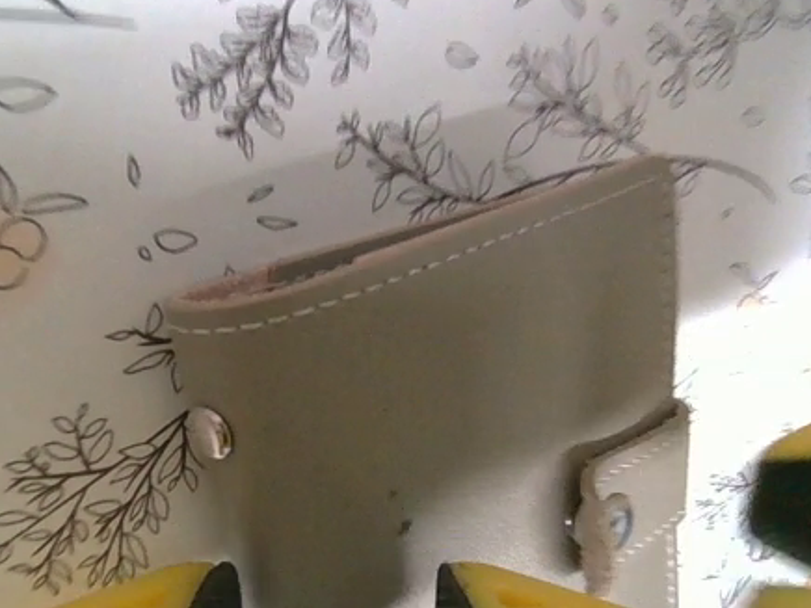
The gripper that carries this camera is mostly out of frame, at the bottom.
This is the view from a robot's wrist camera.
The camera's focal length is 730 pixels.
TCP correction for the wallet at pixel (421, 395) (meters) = right by 0.011, up by 0.024
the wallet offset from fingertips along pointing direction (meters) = 0.010
